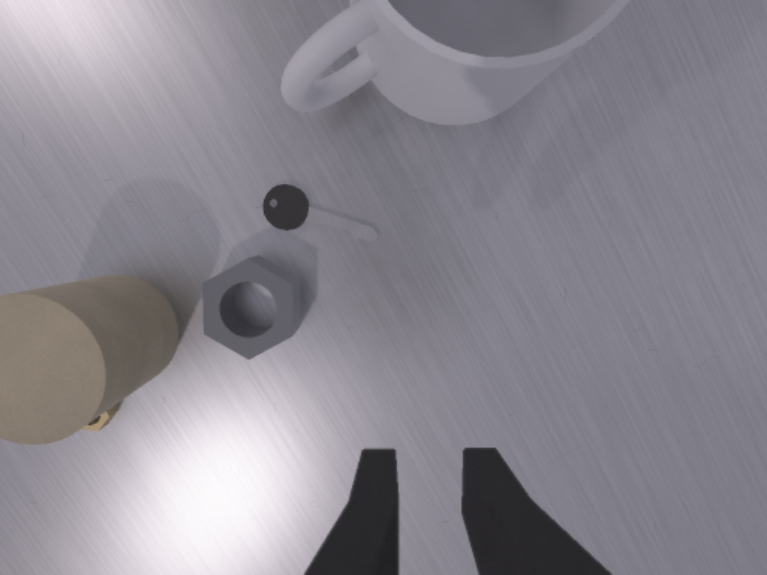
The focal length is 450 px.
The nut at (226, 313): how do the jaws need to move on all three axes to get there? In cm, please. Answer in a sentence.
I'd say 8.0 cm left, 2.2 cm up and 9.5 cm forward.
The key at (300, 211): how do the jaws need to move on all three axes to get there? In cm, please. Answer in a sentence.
I'd say 4.8 cm left, 6.7 cm up and 10.6 cm forward.
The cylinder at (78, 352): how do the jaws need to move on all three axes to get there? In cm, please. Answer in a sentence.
I'd say 11.6 cm left, 1.9 cm up and 4.8 cm forward.
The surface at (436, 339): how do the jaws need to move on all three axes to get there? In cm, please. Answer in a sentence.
I'd say 1.5 cm right, 0.7 cm up and 10.9 cm forward.
